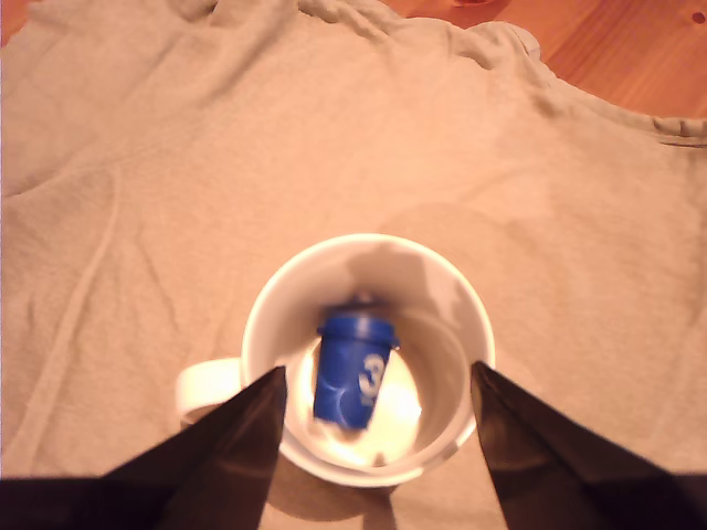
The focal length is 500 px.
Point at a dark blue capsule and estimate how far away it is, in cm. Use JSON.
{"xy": [350, 372], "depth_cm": 18.4}
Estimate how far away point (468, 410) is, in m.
0.156
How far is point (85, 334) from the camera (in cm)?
23.5
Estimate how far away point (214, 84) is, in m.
0.294
